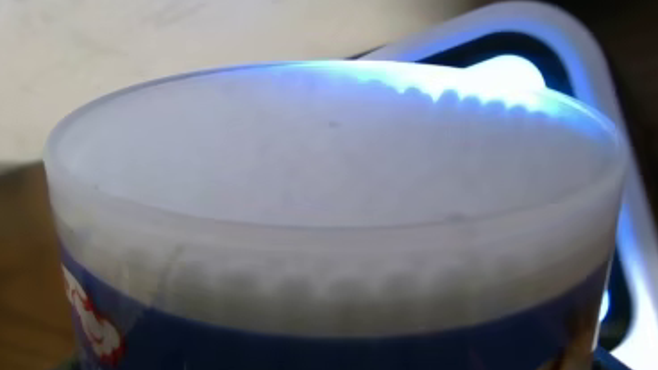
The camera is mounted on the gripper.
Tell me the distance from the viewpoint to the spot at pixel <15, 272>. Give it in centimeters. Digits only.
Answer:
49.4
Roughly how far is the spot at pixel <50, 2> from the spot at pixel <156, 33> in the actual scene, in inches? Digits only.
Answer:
1.8
